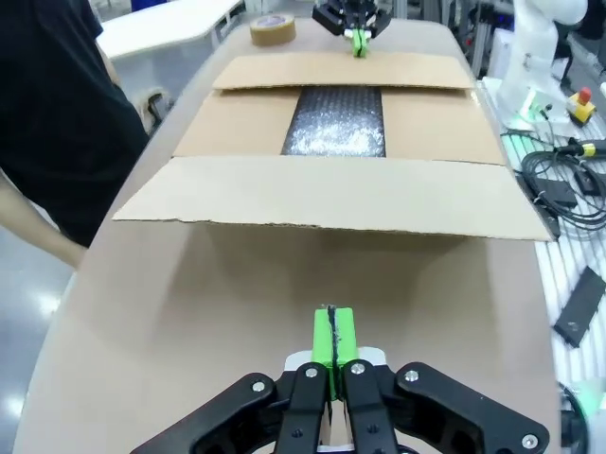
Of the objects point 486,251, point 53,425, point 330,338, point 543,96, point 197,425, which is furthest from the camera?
point 543,96

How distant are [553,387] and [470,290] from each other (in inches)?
5.79

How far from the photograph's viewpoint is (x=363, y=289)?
1.110 ft

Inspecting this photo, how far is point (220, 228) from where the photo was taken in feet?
1.270

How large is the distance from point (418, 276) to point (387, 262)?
3.6 centimetres

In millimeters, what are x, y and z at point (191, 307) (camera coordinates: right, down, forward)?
(-105, 73, 328)

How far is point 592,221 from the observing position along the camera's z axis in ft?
1.864

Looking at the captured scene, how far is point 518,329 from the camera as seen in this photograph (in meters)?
0.303

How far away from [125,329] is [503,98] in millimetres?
1044

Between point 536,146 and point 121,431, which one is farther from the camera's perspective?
point 536,146

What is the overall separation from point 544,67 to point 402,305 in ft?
2.727

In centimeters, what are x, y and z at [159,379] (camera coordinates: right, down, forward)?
(-12.7, 13.5, 28.3)

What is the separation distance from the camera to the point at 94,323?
0.313 m

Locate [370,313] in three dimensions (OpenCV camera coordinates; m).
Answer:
(0.072, 0.077, 0.323)

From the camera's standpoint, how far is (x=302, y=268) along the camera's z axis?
0.354 metres

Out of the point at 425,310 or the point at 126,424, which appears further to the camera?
the point at 425,310

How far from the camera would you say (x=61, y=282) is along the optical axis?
1340 mm

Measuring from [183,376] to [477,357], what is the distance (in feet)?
0.922

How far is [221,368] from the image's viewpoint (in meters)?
0.291

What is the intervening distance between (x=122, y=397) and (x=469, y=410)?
1.001ft

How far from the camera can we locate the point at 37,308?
1.253 m

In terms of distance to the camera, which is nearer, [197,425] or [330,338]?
[197,425]

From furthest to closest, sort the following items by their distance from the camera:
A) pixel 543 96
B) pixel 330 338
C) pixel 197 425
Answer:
1. pixel 543 96
2. pixel 330 338
3. pixel 197 425
